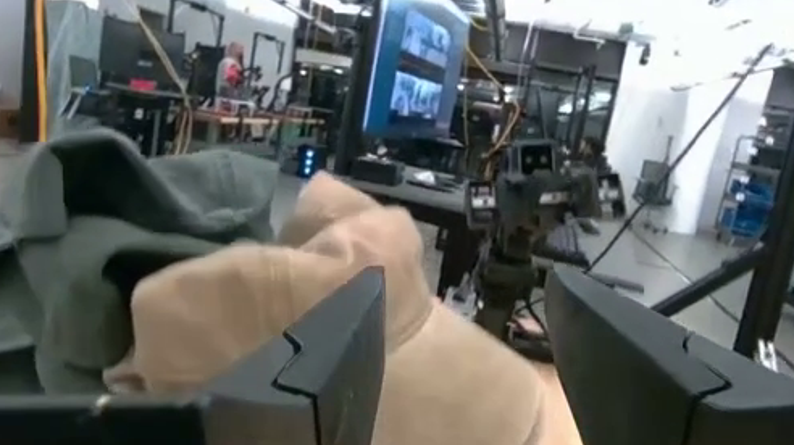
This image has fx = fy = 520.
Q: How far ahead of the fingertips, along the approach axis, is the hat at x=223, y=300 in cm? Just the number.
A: 9.5
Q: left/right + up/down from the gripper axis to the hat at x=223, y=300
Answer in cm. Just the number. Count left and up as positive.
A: (+9.2, -6.3)
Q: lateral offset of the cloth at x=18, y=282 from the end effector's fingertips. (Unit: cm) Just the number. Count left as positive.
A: +21.3
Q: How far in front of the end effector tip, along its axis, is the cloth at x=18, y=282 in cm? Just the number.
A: 13.5
